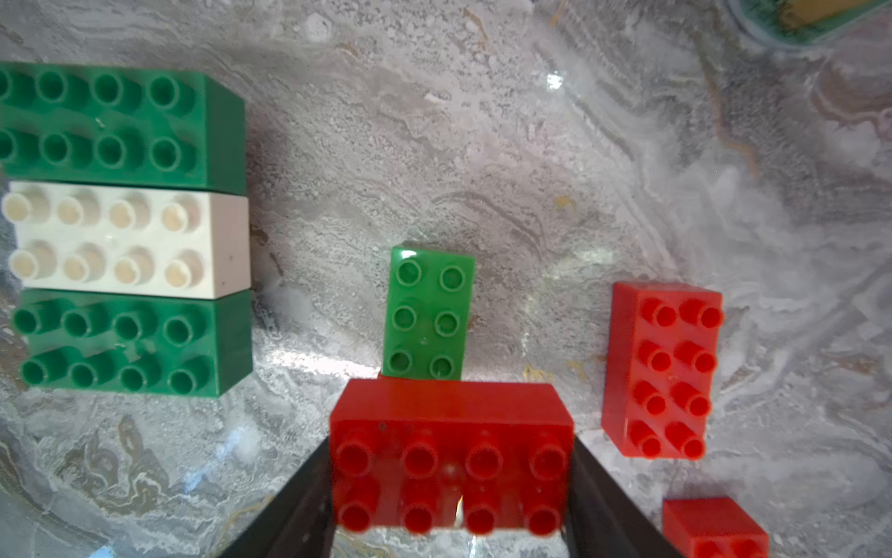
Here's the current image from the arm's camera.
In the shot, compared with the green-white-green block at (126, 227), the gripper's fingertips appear lower.
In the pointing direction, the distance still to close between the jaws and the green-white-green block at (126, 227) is 27 millimetres.
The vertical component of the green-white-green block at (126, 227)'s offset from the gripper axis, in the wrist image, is 57 millimetres up.
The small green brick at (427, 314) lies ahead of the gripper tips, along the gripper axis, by 37 millimetres.
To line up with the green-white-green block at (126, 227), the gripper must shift left.
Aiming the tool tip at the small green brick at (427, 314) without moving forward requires 8 millimetres to the left and 22 millimetres up.
